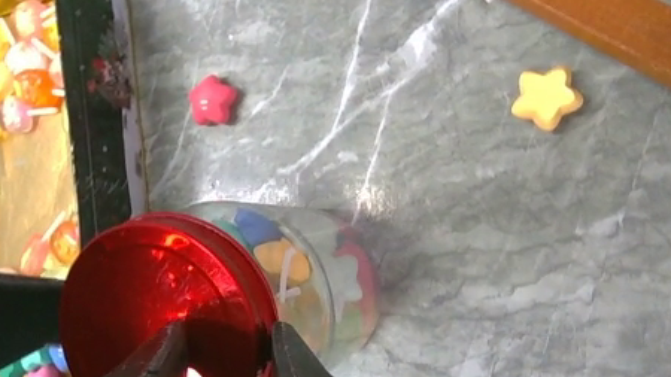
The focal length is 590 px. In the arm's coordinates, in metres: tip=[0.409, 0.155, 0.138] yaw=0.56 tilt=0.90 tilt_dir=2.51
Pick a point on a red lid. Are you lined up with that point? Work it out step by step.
Red lid: at (158, 268)
Spot straight below the gripper: (227, 337)
Error right in the image: about -0.017 m
Error up in the image: about 0.016 m
Image right, in the arm's axes = (cos(yaw), sin(yaw)) = (cos(0.56), sin(0.56)) = (0.847, 0.531)
Image up, in the arm's axes = (-sin(yaw), cos(yaw)) = (-0.531, 0.847)
Move = error right * image right + error up * image up = -0.017 * (0.847, 0.531) + 0.016 * (-0.531, 0.847) = (-0.023, 0.005) m
Target = tip + move = (0.409, 0.155) + (-0.023, 0.005) = (0.386, 0.160) m
Distance to move = sqrt((-0.023)^2 + 0.005^2) = 0.024 m
Lined up (within 0.02 m)? 0.024 >= 0.02, so no
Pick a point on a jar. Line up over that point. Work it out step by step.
Jar: at (318, 297)
Spot straight below the gripper: (227, 337)
Error right in the image: about 0.005 m
Error up in the image: about 0.004 m
Image right, in the arm's axes = (cos(yaw), sin(yaw)) = (cos(0.56), sin(0.56)) = (0.847, 0.531)
Image up, in the arm's axes = (-sin(yaw), cos(yaw)) = (-0.531, 0.847)
Move = error right * image right + error up * image up = 0.005 * (0.847, 0.531) + 0.004 * (-0.531, 0.847) = (0.002, 0.006) m
Target = tip + move = (0.409, 0.155) + (0.002, 0.006) = (0.411, 0.161) m
Distance to move = sqrt(0.002^2 + 0.006^2) = 0.006 m
Lined up before the move (within 0.02 m)? 0.006 < 0.02, so yes
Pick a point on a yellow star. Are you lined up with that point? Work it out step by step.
Yellow star: at (546, 97)
Spot straight below the gripper: (227, 337)
Error right in the image: about 0.074 m
Error up in the image: about 0.076 m
Image right, in the arm's axes = (cos(yaw), sin(yaw)) = (cos(0.56), sin(0.56)) = (0.847, 0.531)
Image up, in the arm's axes = (-sin(yaw), cos(yaw)) = (-0.531, 0.847)
Move = error right * image right + error up * image up = 0.074 * (0.847, 0.531) + 0.076 * (-0.531, 0.847) = (0.022, 0.104) m
Target = tip + move = (0.409, 0.155) + (0.022, 0.104) = (0.431, 0.259) m
Distance to move = sqrt(0.022^2 + 0.104^2) = 0.106 m
Lined up (within 0.02 m)? 0.106 >= 0.02, so no
